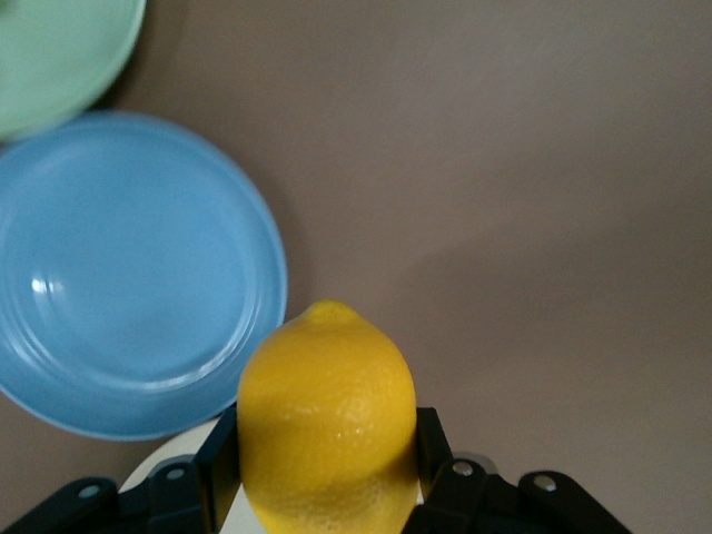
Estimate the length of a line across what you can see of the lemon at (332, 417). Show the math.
Real span: about 5.8 cm
Opposite edges: (238, 420), (415, 415)
Apparent span = sqrt((415 - 238)^2 + (420 - 415)^2) = 177 px
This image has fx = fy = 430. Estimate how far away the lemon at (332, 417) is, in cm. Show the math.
Depth = focal length * real span / apparent span = 430 * 5.8 / 177 = 14.1 cm
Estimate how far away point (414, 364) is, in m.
0.30
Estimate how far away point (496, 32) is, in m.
0.27
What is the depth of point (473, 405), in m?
0.31
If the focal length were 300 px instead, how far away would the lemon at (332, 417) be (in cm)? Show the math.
Depth = focal length * real span / apparent span = 300 * 5.8 / 177 = 9.8 cm
